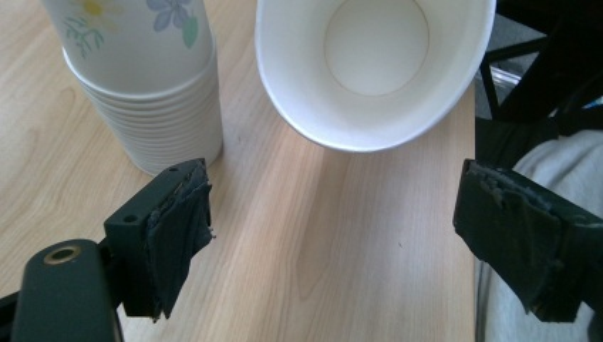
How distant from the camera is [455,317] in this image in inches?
8.76

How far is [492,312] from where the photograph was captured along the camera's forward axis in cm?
21.8

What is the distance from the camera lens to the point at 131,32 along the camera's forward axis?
0.120 metres

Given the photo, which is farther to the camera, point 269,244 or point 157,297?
point 269,244

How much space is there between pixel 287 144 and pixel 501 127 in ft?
0.804

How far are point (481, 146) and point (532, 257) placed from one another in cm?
28.5

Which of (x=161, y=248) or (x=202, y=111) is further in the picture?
(x=202, y=111)

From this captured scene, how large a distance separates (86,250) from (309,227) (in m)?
0.178

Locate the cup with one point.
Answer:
[374,67]

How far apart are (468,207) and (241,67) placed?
0.806 feet

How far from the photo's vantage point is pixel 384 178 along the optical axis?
0.262 metres

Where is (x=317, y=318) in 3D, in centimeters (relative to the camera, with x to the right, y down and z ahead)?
(1.1, 9.8, 20.6)

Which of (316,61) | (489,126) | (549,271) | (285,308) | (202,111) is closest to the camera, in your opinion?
(549,271)

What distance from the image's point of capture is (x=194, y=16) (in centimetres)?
13.7

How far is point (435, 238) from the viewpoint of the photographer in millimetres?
246

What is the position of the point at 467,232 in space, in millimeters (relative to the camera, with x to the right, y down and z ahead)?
(50, 18, 92)

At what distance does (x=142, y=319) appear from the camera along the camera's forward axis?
188 millimetres

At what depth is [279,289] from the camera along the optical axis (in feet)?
0.687
